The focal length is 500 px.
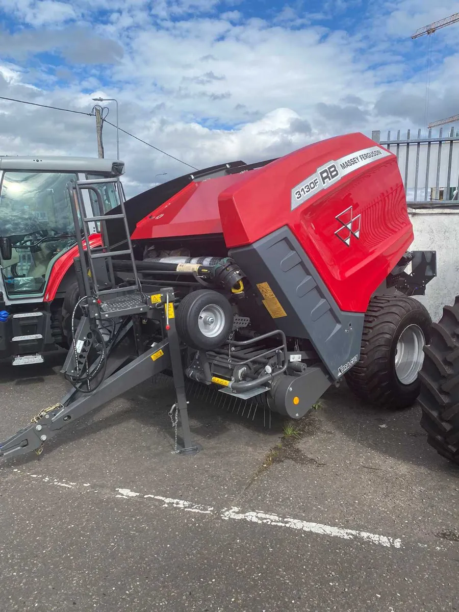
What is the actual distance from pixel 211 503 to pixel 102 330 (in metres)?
1.78

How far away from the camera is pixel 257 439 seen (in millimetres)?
3834

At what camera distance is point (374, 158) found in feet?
13.3

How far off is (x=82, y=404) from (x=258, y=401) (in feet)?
4.10

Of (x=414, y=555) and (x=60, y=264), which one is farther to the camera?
(x=60, y=264)

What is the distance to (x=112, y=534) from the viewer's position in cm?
271

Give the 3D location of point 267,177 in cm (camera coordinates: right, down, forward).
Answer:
(26, -87, 335)

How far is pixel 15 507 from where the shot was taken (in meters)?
2.99

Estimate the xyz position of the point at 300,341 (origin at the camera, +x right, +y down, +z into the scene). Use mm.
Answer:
(526, 264, 3686)

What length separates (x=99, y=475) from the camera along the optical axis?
3357 mm

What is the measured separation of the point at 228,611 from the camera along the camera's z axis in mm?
2154

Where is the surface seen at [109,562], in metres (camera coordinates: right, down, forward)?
(-0.60, 1.28, 2.48)

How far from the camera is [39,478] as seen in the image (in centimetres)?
332

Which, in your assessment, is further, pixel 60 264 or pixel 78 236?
pixel 60 264

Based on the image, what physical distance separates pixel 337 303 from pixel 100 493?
6.86ft

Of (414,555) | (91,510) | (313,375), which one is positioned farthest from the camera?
(313,375)

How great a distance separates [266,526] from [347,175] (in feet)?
8.31

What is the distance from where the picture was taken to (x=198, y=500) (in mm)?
3008

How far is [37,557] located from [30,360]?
2856mm

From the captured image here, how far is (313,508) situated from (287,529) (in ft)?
0.86

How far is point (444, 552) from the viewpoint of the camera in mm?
2486

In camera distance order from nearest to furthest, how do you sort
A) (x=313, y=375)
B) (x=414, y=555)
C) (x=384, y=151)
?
(x=414, y=555) < (x=313, y=375) < (x=384, y=151)

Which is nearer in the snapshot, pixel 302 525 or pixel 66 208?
pixel 302 525
